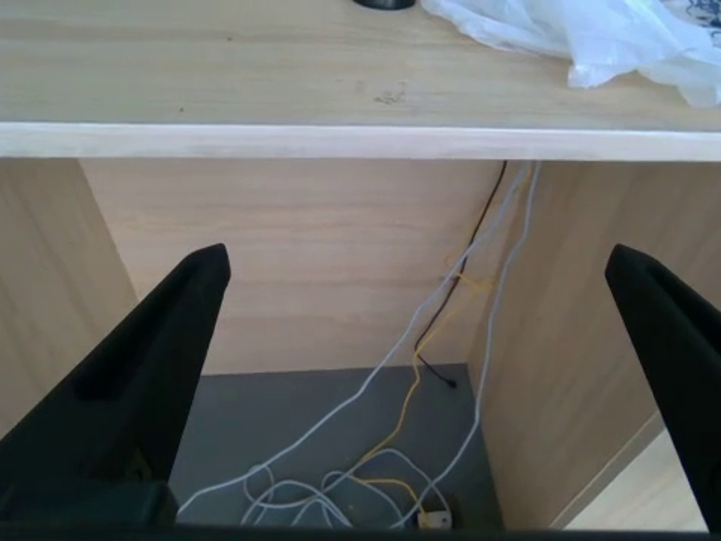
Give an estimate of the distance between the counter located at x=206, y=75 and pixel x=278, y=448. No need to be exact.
About 37 inches.
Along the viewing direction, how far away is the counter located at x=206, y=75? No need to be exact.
About 11 inches.
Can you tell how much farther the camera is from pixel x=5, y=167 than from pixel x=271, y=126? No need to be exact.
About 14 inches.
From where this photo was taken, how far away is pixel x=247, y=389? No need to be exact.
About 46 inches.
